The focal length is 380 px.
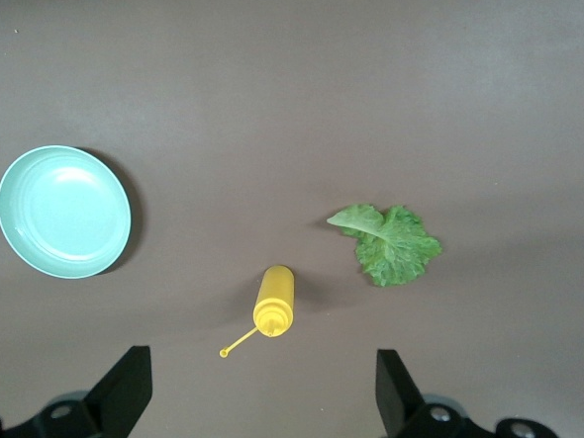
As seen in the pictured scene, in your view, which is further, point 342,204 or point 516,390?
point 516,390

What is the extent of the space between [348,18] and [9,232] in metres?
0.581

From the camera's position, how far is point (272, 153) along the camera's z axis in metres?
0.554

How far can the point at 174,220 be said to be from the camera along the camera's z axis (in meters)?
0.578

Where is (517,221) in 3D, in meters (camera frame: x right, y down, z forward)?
(0.332, 0.004, 0.560)

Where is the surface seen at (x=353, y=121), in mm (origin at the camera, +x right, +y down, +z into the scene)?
(87, -139, 541)

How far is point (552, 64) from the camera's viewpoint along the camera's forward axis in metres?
0.517

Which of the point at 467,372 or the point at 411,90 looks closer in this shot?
the point at 411,90

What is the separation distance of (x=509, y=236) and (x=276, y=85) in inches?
16.00

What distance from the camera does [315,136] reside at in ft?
1.795

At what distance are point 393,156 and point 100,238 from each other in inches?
17.89

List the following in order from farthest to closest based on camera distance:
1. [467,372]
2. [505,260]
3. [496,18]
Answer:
[467,372], [505,260], [496,18]

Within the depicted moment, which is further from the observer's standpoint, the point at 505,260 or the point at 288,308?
the point at 505,260

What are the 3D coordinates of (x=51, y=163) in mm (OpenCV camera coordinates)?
(-352, -82, 558)

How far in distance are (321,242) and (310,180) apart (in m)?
0.095

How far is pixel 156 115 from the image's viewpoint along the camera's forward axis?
549mm

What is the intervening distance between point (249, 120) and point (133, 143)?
0.576ft

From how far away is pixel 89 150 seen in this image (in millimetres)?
562

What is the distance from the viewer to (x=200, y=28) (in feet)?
1.720

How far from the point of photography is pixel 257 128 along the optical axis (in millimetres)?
547

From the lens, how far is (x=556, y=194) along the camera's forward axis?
1.805 feet

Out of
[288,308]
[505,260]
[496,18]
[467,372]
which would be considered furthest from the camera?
[467,372]

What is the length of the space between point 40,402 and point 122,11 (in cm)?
64.5
